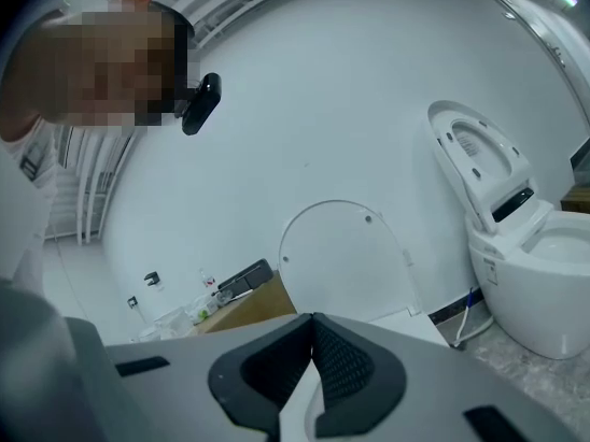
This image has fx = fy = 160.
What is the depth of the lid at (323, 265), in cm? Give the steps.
Actual size ≈ 36.9 cm
Opposite edges: (280, 274), (400, 251)
Size in the image = √((400 − 280)² + (274 − 251)²) = 122 px
Distance = focal length × actual size ÷ size in the image = 160 × 36.9 ÷ 122 = 48.4 cm
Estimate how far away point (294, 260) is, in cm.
49.7
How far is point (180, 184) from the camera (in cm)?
92.3
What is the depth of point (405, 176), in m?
0.67
